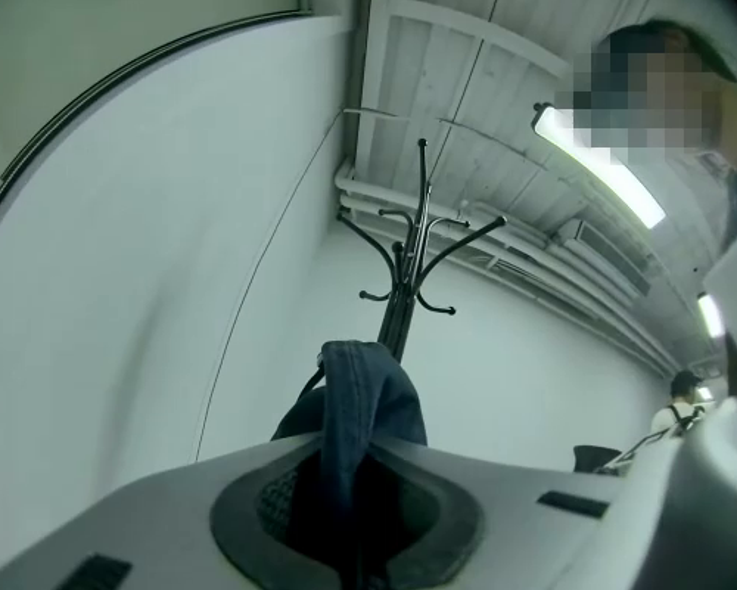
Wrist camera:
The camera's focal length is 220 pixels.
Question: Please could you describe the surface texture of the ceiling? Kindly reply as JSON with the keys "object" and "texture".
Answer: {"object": "ceiling", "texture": "ribbed panels"}

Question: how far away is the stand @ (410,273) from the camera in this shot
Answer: 0.49 meters.

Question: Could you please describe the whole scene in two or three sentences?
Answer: This is a wide-angle view of a white-walled room, with a black coat stand near the centre and a dark blue fabric item in front of it. A grey surface with a dark rounded opening fills the foreground. One person with a blurred face is close by at the upper right, and another person is in the background on the right.

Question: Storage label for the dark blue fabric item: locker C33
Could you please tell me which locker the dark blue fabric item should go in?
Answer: Locker C33

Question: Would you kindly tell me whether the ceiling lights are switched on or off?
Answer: Switched on

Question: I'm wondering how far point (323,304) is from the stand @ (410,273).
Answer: 1.29 meters.

